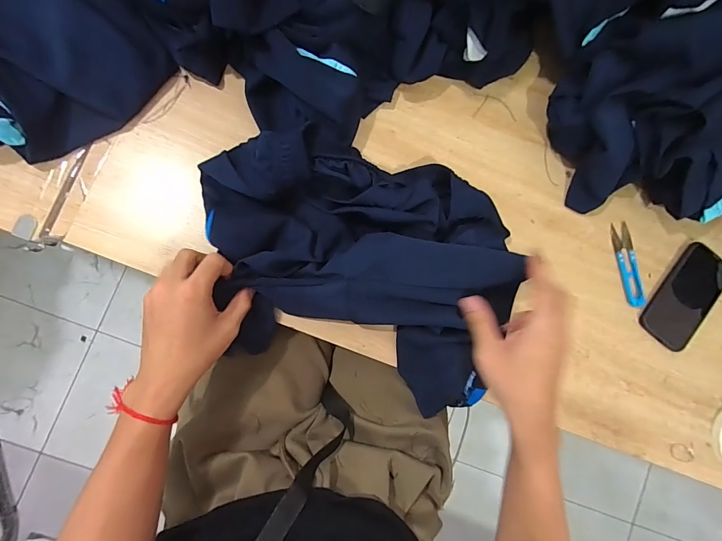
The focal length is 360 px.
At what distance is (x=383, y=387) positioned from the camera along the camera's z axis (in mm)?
491

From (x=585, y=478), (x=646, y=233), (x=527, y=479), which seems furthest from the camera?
(x=585, y=478)

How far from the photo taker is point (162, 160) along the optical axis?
0.451 meters

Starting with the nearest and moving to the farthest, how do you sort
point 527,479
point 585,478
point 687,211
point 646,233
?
point 527,479, point 687,211, point 646,233, point 585,478

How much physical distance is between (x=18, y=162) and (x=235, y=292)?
1.012ft

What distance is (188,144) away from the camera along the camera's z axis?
45.9 cm

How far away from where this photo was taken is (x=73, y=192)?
0.439 m

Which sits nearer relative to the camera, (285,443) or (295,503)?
(295,503)

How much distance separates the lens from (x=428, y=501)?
18.93 inches

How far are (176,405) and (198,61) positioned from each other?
0.397 metres

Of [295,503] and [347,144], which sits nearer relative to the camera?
[295,503]

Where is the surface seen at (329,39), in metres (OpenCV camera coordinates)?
(-0.036, -0.261, 0.410)

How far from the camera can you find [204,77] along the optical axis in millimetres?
456

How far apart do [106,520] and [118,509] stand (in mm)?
10

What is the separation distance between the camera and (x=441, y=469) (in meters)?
0.496

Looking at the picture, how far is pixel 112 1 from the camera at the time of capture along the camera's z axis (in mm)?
425

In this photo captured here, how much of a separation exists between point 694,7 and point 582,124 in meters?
0.157

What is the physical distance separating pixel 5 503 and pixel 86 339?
54.4cm

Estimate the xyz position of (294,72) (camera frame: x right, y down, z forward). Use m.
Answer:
(-0.075, -0.224, 0.411)

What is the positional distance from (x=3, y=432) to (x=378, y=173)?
150.7 centimetres

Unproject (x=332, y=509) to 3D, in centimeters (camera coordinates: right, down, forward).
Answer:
(-3.1, 25.7, 39.1)

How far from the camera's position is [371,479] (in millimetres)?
438
